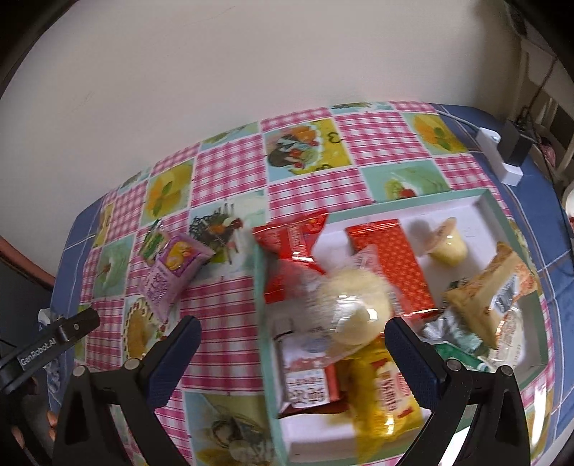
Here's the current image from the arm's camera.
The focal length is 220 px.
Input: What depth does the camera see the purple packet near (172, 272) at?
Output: 8.7 inches
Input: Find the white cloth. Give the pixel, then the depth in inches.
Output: not visible
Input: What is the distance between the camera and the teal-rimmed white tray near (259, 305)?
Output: 7.6 inches
